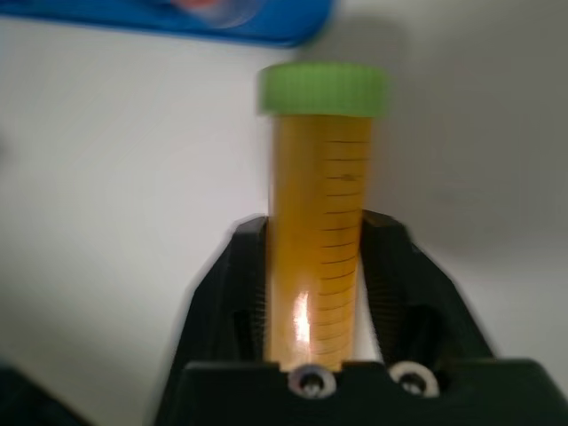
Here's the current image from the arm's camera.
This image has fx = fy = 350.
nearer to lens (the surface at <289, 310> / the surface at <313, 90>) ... the surface at <313, 90>
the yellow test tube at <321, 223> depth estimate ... 9 cm
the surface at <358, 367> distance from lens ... 6 cm
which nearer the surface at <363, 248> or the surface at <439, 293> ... the surface at <439, 293>
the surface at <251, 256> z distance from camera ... 8 cm
